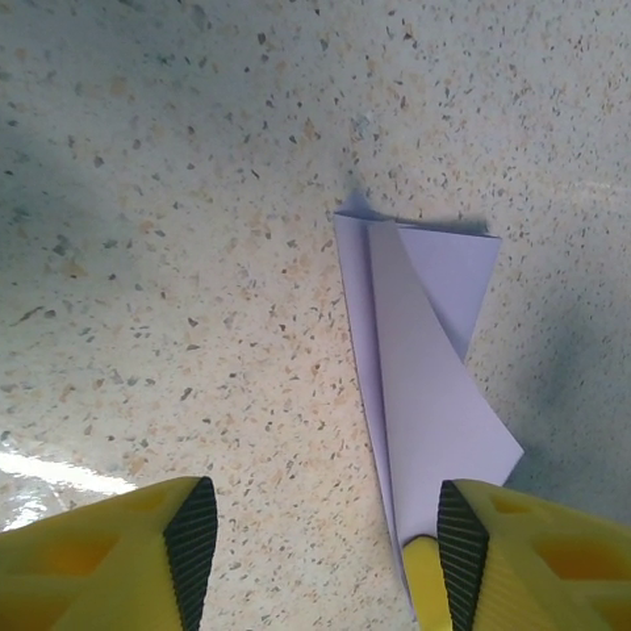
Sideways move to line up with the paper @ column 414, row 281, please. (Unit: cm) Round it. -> right: 3 cm
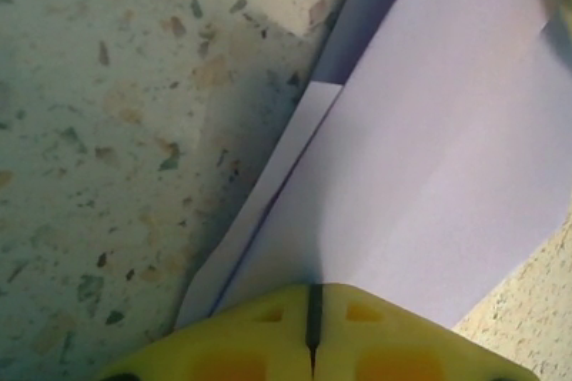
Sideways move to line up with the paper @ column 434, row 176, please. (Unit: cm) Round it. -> right: 2 cm
